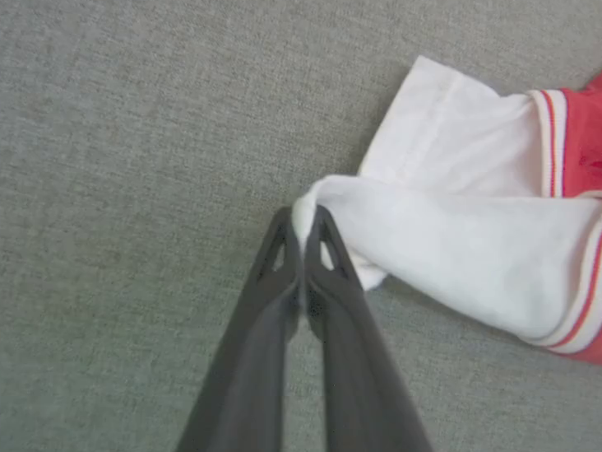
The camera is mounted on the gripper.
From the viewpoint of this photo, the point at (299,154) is 146 mm away.
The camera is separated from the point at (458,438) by 167 mm.
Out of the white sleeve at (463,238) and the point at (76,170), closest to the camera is the point at (76,170).
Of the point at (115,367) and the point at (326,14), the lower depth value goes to the point at (115,367).
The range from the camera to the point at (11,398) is 119 mm.
